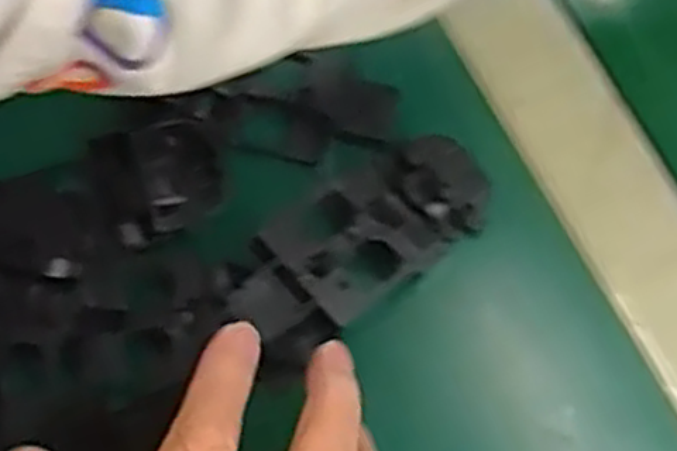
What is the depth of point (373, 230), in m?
0.324
